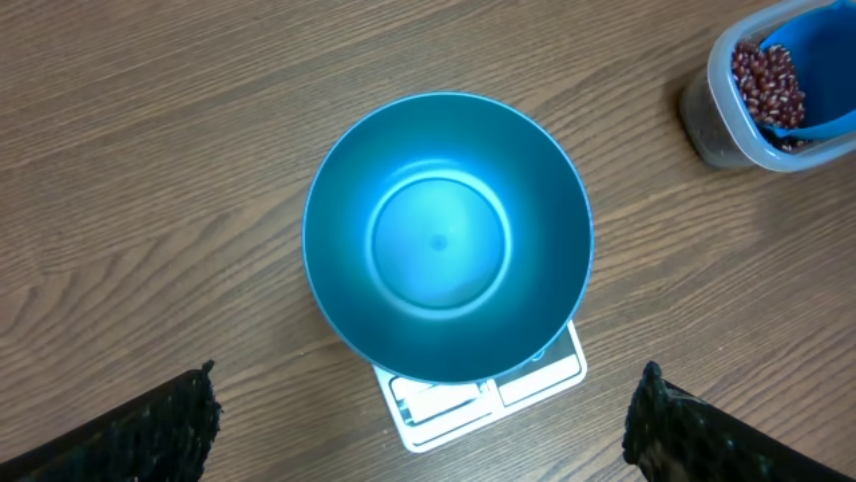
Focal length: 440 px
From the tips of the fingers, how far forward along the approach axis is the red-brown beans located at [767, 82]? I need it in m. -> That'd be 0.27 m.
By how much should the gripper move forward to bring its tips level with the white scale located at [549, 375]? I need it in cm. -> 18 cm.
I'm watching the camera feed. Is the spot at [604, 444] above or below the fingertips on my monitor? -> In the image, the spot at [604, 444] is below the fingertips.
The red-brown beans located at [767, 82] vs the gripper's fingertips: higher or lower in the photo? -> In the photo, the red-brown beans located at [767, 82] appears higher than the gripper's fingertips.
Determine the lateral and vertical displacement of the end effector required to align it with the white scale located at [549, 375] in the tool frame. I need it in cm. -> Aligning the claw with the white scale located at [549, 375] in the tool frame takes 9 cm to the right and 17 cm down.
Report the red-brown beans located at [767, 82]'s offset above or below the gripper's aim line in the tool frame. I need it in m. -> The TCP, moving up or down in the gripper's own frame to center on the red-brown beans located at [767, 82], needs to go 0.04 m up.
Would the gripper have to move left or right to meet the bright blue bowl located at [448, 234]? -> Right, that's it.
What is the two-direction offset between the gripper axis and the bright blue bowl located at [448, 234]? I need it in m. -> Go 0.01 m to the right and 0.06 m down.
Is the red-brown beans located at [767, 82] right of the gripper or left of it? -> For the red-brown beans located at [767, 82], it's right.
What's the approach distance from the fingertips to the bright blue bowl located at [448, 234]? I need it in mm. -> I'd say 211 mm.
